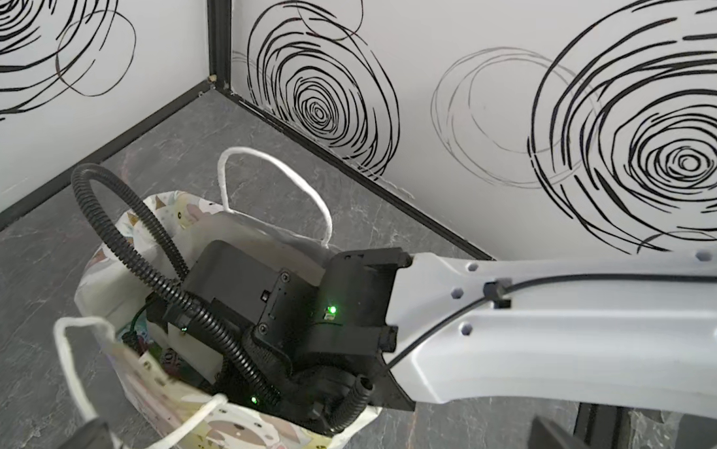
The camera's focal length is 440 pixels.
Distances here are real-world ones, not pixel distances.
Question: Please determine how far apart the point at (711, 205) and the point at (507, 377) are.
Answer: ~45.0 cm

Question: What distance separates the point at (711, 205) from the camera?
Answer: ~52.7 cm

Question: What's the range from the camera to the point at (564, 14)?
Answer: ~47.5 cm

Question: Give an estimate of the distance between the point at (466, 65) and the point at (30, 341).
Answer: ~60.0 cm

